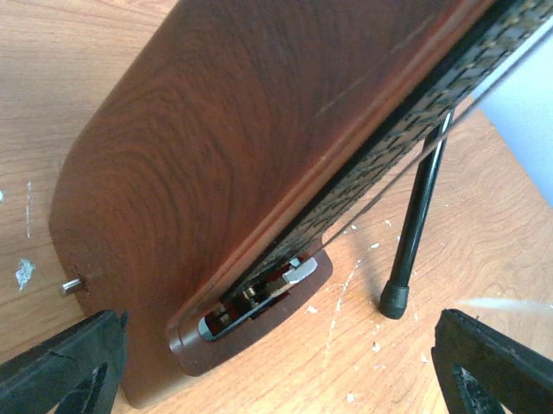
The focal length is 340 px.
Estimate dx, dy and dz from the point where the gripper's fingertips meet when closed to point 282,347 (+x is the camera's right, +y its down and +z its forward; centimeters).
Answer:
(0.3, 4.5, 9.8)

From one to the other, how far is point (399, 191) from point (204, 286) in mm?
284

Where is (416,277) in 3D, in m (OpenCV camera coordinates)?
(0.122, 0.059, 0.286)

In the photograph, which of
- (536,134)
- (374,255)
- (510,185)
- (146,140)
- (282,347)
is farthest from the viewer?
(536,134)

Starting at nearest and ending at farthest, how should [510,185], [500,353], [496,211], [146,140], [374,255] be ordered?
[500,353] < [146,140] < [374,255] < [496,211] < [510,185]

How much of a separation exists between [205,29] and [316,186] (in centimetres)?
4.5

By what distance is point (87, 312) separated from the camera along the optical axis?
0.145m

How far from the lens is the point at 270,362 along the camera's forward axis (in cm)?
18.6

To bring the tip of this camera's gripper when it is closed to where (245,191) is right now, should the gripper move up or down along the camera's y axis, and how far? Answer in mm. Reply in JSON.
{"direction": "up", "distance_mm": 38}

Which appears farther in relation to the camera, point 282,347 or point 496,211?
point 496,211

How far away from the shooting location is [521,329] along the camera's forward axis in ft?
1.107

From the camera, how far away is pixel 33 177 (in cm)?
16.4

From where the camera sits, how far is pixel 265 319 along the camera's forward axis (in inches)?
4.82

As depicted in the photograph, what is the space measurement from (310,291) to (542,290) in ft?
1.338

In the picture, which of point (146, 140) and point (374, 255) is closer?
point (146, 140)

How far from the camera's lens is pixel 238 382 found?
0.565 feet

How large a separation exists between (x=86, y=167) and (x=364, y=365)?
0.647ft

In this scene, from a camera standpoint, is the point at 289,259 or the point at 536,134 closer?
the point at 289,259

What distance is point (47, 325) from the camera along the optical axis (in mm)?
141

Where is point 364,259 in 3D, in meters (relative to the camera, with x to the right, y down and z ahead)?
(0.070, 0.040, 0.262)

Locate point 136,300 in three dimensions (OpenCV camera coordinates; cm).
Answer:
(-4.5, 3.0, 11.0)

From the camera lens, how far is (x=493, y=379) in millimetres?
68

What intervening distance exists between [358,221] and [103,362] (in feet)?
0.742

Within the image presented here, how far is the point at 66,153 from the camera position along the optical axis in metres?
0.178

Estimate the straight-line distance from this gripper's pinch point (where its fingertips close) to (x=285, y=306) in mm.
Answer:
34

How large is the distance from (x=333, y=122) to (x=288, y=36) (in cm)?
2.0

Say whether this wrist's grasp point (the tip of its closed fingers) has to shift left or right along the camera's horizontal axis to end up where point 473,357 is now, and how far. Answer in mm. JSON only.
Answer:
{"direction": "right", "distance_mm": 43}
